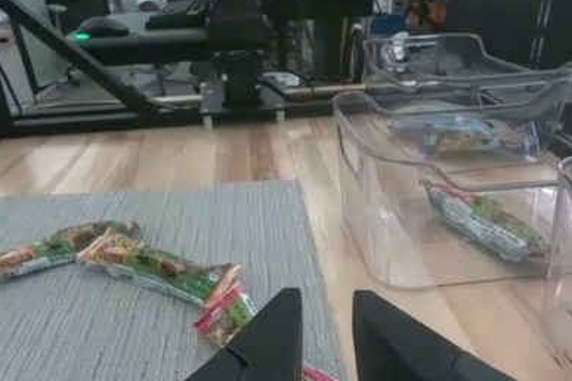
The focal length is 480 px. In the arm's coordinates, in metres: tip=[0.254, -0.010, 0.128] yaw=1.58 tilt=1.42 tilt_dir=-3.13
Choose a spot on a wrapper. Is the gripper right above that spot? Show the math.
Wrapper: at (52, 251)
Where the gripper would land: below the image
Gap right in the image ≈ -0.201 m
Gap up in the image ≈ 0.248 m
Image right, in the arm's axes = (cos(yaw), sin(yaw)) = (cos(1.58), sin(1.58)) = (-0.009, 1.000)
Image up, in the arm's axes = (-sin(yaw), cos(yaw)) = (-1.000, -0.009)
Move = gap right × image right + gap up × image up = -0.201 × (-0.009, 1.000) + 0.248 × (-1.000, -0.009) = (-0.246, -0.203) m
Target = tip + move = (0.254, -0.010) + (-0.246, -0.203) = (0.008, -0.213) m
Distance to move = √((-0.246)² + (-0.203)²) = 0.319 m
Lined up (within 0.02 m)? 0.319 ≥ 0.02, so no
